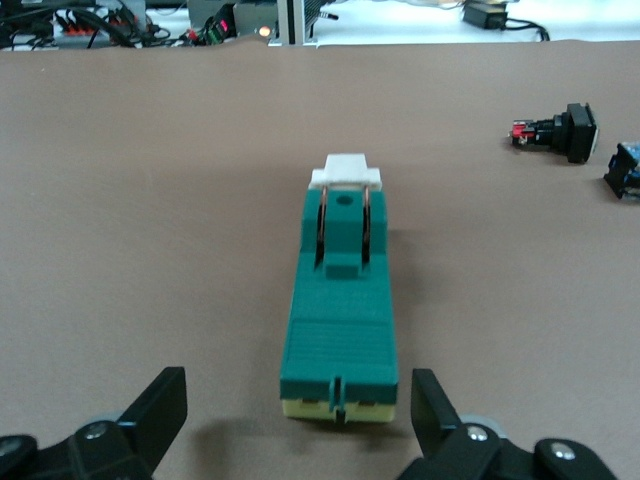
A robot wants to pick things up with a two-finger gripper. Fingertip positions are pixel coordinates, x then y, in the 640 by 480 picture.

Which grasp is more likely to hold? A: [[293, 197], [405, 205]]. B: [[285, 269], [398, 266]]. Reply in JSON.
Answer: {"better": "B", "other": "off_balance"}

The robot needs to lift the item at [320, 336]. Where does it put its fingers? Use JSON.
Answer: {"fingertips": [[277, 279], [408, 283]]}

